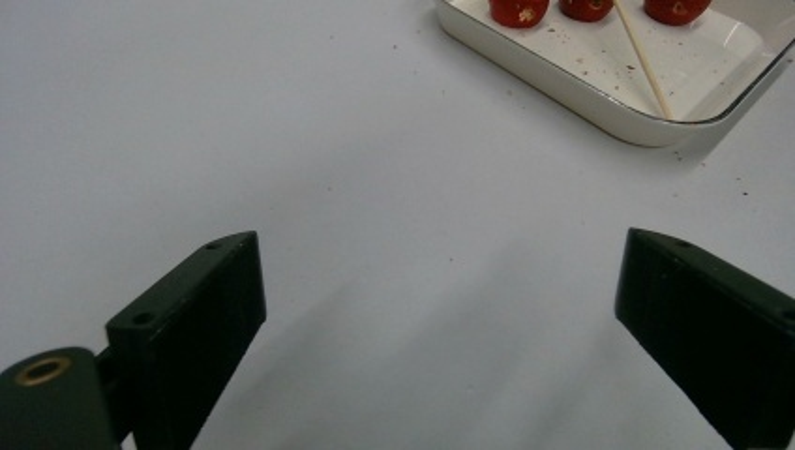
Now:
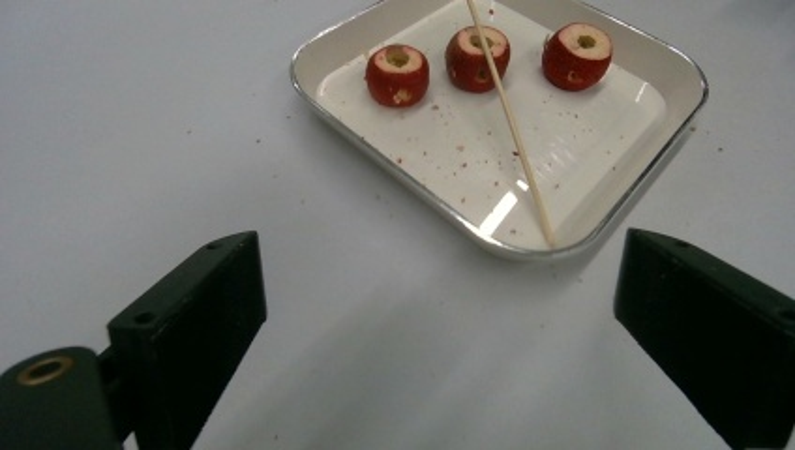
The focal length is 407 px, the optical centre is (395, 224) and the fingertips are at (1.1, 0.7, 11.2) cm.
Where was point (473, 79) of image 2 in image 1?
[588, 6]
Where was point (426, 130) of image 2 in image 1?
[546, 46]
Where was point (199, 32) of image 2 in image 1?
out of view
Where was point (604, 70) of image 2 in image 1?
[708, 2]
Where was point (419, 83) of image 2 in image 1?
[543, 2]
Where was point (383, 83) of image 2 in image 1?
[510, 1]
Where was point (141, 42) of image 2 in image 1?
out of view
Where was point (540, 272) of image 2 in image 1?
[667, 156]
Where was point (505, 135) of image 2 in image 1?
[619, 52]
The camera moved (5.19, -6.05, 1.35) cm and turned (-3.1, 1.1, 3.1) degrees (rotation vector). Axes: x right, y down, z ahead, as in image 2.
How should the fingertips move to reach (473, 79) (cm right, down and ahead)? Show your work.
Match in image 1: (588, 6)
Lens distortion: small
Without the rotation = (588, 6) rotated by (3.1, -1.1, -3.1) degrees = (572, -31)
Shift in y = -31 - 79 = -110 px
Pixels from centre = -31 - 224 = -255 px
Depth = (focal length × move down - pixels from centre × move ahead) / shift = (407 × (-6.05) - (-255) × 1.35) / (-110) = (-2462.35 - (-344.25)) / (-110) = -2118.1 / (-110) = 19.3 cm
Right of the camera = (x - centre x) × depth / focal length = (473 - 395) × 19.3 / 407 = 3.7 cm
Down from the camera = (y - centre y) × depth / focal length = (79 - 224) × 19.3 / 407 = -6.9 cm
Offset = (right, down, depth) - fingertips = (3.7, -6.9, 19.3) - (1.1, 0.7, 11.2) = (2.6, -7.6, 8.1) cm
Would the fingertips close on that exact spot? no
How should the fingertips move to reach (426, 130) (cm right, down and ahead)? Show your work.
Match in image 1: (546, 46)
Lens distortion: small
Without the rotation = (546, 46) rotated by (3.1, -1.1, -3.1) degrees = (530, 12)
Shift in y = 12 - 130 = -118 px
Pixels from centre = 12 - 224 = -212 px
Depth = (focal length × move down - pixels from centre × move ahead) / shift = (407 × (-6.05) - (-212) × 1.35) / (-118) = (-2462.35 - (-286.2)) / (-118) = -2176.15 / (-118) = 18.4 cm
Right of the camera = (x - centre x) × depth / focal length = (426 - 395) × 18.4 / 407 = 1.4 cm
Down from the camera = (y - centre y) × depth / focal length = (130 - 224) × 18.4 / 407 = -4.2 cm
Offset = (right, down, depth) - fingertips = (1.4, -4.2, 18.4) - (1.1, 0.7, 11.2) = (0.3, -4.9, 7.2) cm
Would the fingertips close on that exact spot? no
